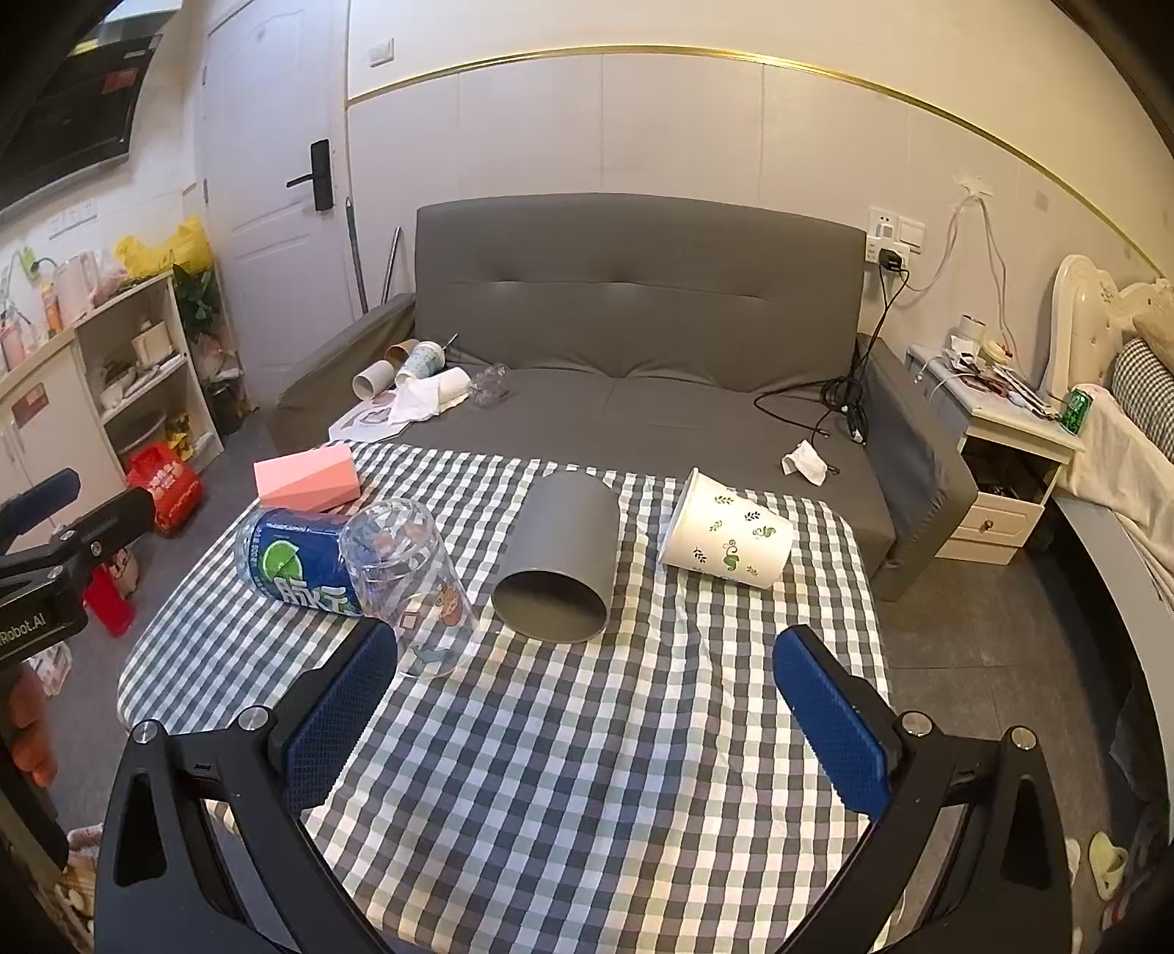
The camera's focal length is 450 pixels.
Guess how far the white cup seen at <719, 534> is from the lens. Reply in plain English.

From the viewpoint of this photo, the white cup seen at <719, 534> is 28.3 cm away.

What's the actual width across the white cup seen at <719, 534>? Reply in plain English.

The white cup seen at <719, 534> has a width of 5.6 cm.

